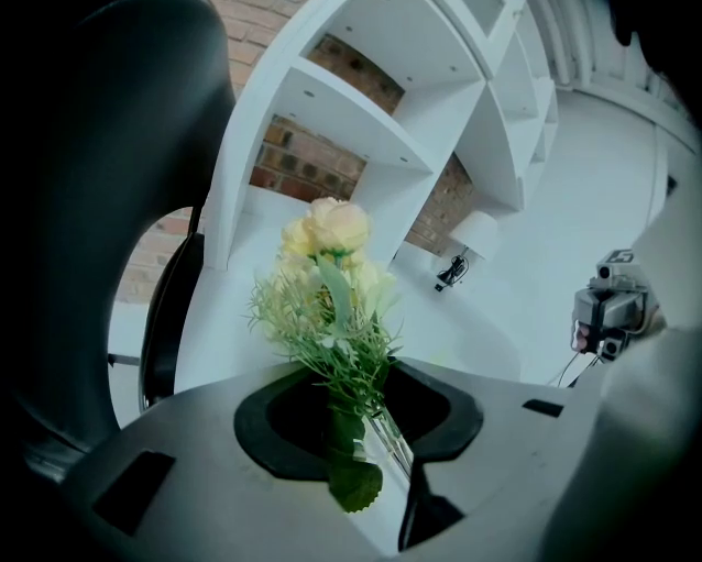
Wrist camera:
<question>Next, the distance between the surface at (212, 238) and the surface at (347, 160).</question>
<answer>437 millimeters</answer>
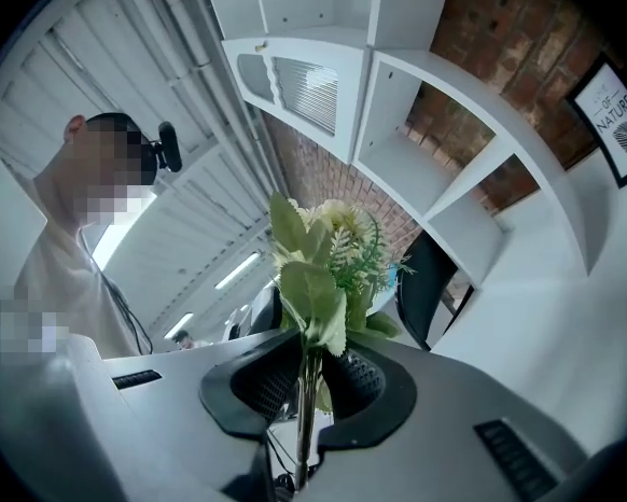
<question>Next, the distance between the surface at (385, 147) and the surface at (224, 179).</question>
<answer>2111 millimeters</answer>
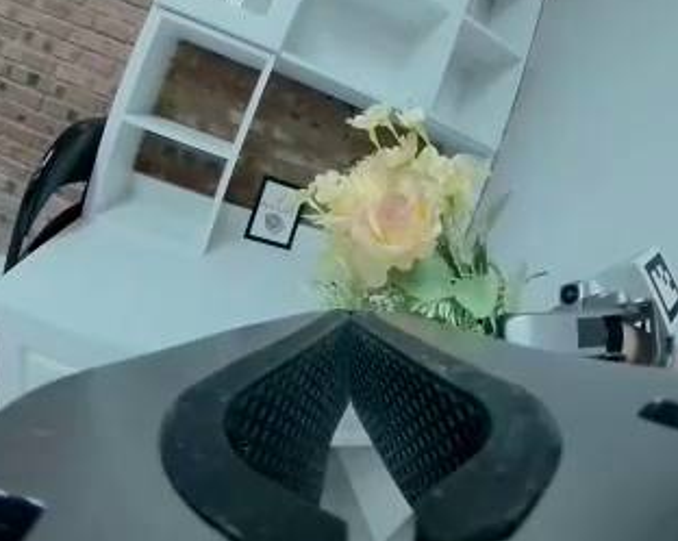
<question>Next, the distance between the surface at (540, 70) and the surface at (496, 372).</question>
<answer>1482 millimeters</answer>
